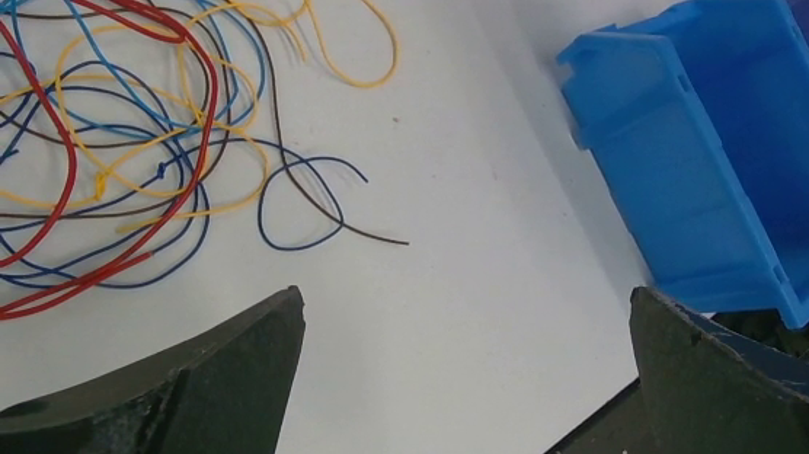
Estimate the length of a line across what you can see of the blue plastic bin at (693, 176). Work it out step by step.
Actual size ≈ 25.3 cm
Opposite edges: (656, 18), (806, 322)
Size in pixels = √((806 - 656)² + (322 - 18)²) = 339 px
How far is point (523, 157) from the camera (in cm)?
42.7
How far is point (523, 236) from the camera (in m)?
0.41
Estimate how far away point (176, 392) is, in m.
0.09
